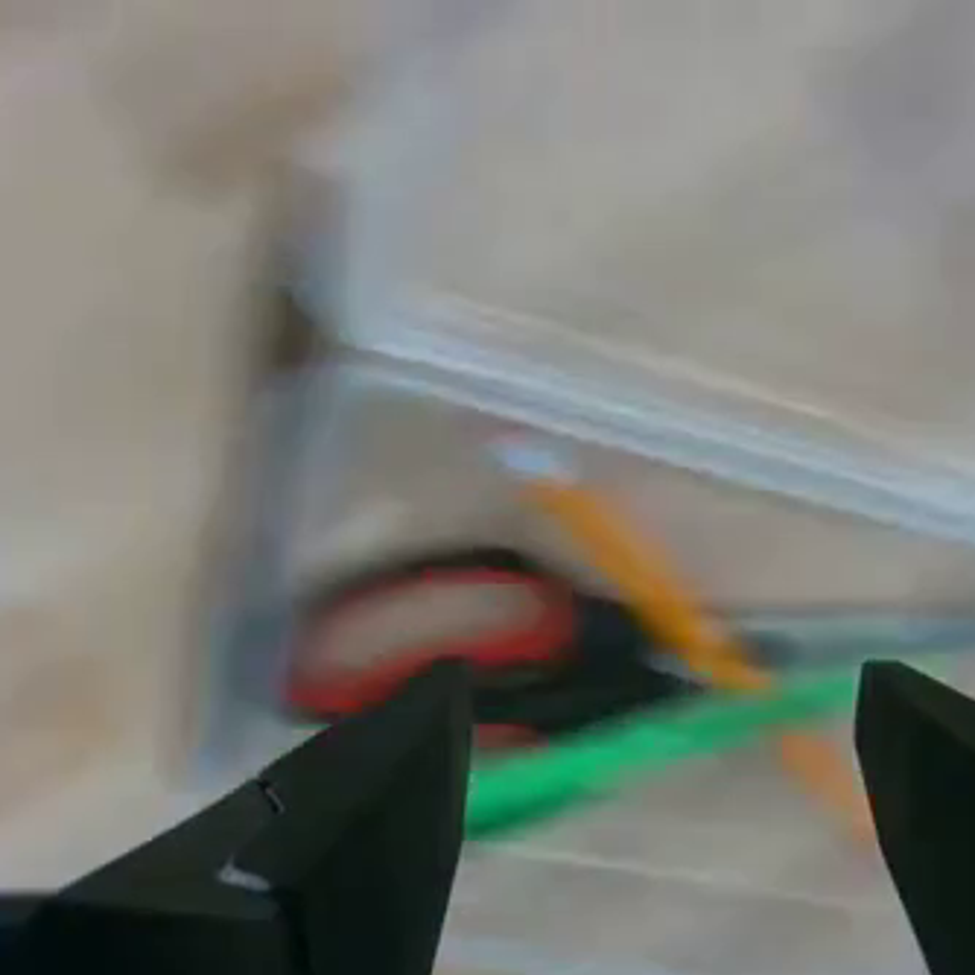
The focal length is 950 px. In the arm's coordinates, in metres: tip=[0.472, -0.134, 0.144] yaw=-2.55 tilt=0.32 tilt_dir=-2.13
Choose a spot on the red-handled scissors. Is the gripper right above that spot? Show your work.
Red-handled scissors: pixel (427, 634)
Where the gripper would land: (474, 505)
Error right in the image: about -0.013 m
Error up in the image: about -0.031 m
Image right, in the arm's axes = (cos(yaw), sin(yaw)) = (cos(-2.55), sin(-2.55)) = (-0.830, -0.558)
Image up, in the arm's axes = (-sin(yaw), cos(yaw)) = (0.558, -0.830)
Move = error right * image right + error up * image up = -0.013 * (-0.830, -0.558) + (-0.031) * (0.558, -0.830) = (-0.007, 0.033) m
Goal = tip + move = (0.472, -0.134) + (-0.007, 0.033) = (0.465, -0.101) m
Length of the move = sqrt((-0.007)^2 + 0.033^2) = 0.034 m
Lined up (within 0.02 m)? 0.034 >= 0.02, so no
